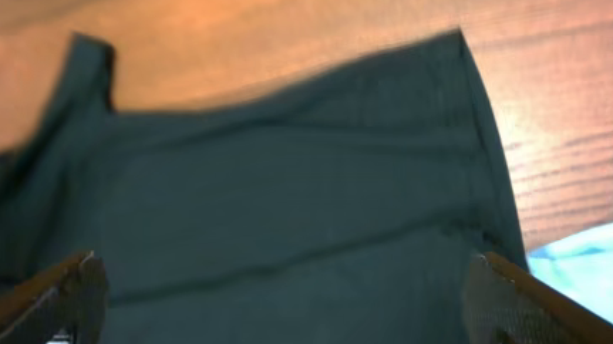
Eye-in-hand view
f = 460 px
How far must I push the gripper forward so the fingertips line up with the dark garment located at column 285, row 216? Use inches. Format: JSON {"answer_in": 10.6}
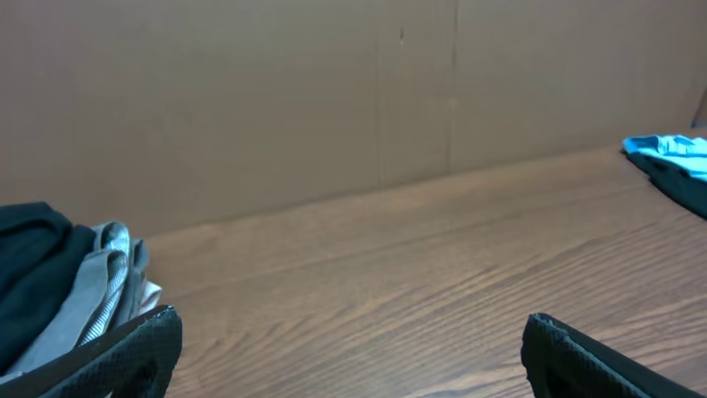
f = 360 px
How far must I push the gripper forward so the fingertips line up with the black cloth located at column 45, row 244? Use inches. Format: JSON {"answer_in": 7.9}
